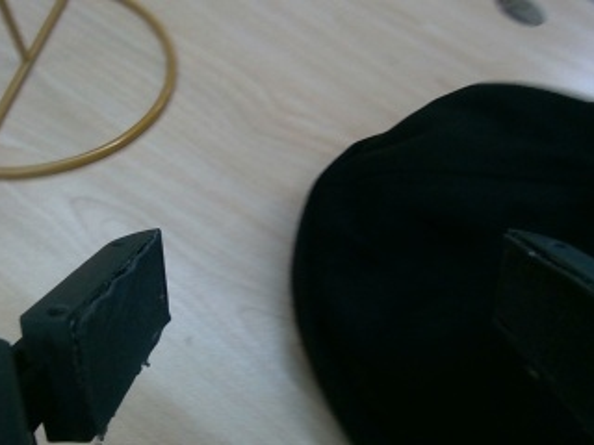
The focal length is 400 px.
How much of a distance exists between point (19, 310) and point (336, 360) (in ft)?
0.438

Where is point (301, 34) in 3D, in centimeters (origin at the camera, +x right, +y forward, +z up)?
(0.3, 28.9, 13.6)

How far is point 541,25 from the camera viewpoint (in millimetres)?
366

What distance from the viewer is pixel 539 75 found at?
0.328m

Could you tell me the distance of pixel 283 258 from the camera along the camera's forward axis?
0.203m

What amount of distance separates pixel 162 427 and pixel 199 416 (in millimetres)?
14

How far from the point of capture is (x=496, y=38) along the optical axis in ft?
1.118

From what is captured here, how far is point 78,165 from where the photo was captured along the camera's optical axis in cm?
20.3

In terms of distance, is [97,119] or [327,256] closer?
[327,256]

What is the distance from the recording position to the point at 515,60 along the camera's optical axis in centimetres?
33.1

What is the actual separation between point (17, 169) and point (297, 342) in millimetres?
158

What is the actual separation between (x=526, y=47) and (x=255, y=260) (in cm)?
31.0

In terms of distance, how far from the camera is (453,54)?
0.317m

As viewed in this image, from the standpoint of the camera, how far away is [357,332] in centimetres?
15.7

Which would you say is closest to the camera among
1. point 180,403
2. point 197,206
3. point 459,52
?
point 180,403

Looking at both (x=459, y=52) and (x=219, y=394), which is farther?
(x=459, y=52)

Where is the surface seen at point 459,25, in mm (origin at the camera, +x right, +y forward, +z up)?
(137, 338, 167)

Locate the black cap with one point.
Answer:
(498, 251)
